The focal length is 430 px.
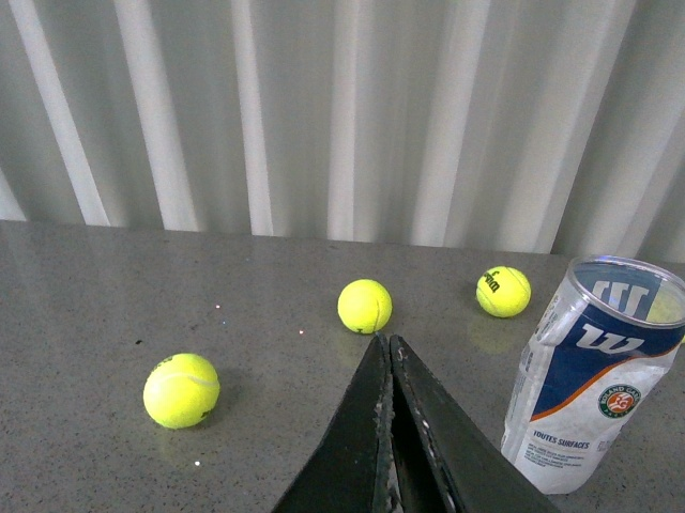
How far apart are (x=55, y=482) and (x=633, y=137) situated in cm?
82.2

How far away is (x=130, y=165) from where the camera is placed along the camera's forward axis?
0.72m

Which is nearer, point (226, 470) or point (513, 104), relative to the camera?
point (226, 470)

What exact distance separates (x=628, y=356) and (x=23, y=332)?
2.033 ft

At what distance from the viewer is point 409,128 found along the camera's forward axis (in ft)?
2.16

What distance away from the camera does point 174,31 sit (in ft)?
1.93

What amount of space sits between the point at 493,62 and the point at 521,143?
13.7 centimetres

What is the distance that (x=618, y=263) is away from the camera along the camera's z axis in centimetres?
30.7

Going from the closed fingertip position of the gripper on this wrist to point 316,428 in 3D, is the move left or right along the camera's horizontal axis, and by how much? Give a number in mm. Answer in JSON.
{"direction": "left", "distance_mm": 34}

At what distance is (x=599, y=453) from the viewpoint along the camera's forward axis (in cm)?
33.2

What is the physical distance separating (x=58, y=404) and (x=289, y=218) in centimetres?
43.4

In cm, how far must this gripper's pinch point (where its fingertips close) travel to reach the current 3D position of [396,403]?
2.3

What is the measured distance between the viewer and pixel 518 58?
59.8 cm

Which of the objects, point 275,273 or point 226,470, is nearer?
point 226,470

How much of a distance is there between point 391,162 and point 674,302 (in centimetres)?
46.2

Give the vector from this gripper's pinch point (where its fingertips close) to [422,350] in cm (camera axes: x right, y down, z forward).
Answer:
(8.9, 8.5, 41.8)

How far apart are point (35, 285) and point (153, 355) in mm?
251

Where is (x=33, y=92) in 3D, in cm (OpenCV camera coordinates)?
(-47.7, -26.4, 65.6)

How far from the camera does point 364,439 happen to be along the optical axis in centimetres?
6.6

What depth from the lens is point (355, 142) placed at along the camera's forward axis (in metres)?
0.65

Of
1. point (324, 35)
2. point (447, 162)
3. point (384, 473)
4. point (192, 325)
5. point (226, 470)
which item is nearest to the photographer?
point (384, 473)

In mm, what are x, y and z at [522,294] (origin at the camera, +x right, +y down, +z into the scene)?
(234, 41, 551)

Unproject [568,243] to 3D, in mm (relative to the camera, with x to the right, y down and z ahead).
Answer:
(405, -35, 758)

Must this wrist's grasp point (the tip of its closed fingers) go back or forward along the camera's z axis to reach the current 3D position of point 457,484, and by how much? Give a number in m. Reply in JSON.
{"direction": "back", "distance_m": 0.043}

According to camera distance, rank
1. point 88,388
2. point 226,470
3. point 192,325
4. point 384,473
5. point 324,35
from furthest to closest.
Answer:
point 324,35
point 192,325
point 88,388
point 226,470
point 384,473

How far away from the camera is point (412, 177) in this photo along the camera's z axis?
69.8cm

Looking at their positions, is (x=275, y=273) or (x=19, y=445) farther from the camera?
(x=275, y=273)
